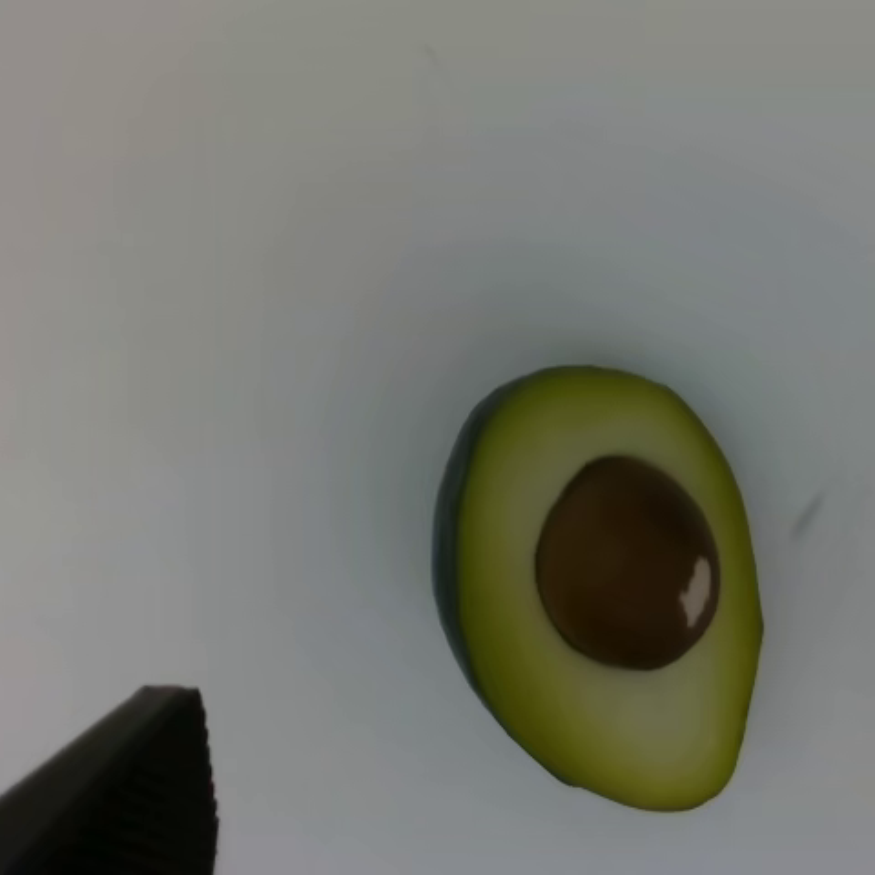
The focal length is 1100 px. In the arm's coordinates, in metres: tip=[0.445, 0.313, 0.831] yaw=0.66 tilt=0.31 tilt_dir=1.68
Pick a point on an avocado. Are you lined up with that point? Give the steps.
Avocado: at (602, 584)
Where the gripper would land: (491, 562)
Offset right in the image ≈ 0.020 m
Offset up in the image ≈ -0.005 m
Image right, in the arm's axes = (cos(yaw), sin(yaw)) = (cos(0.66), sin(0.66)) = (0.790, 0.613)
Image up, in the arm's axes = (-sin(yaw), cos(yaw)) = (-0.613, 0.790)
Move = offset right × image right + offset up × image up = 0.020 × (0.790, 0.613) + (-0.005) × (-0.613, 0.790) = (0.019, 0.008) m
Goal = tip + move = (0.445, 0.313) + (0.019, 0.008) = (0.464, 0.321) m
Length of the move = √(0.019² + 0.008²) = 0.021 m
Lined up (within 0.02 m)? 0.021 ≥ 0.02, so no
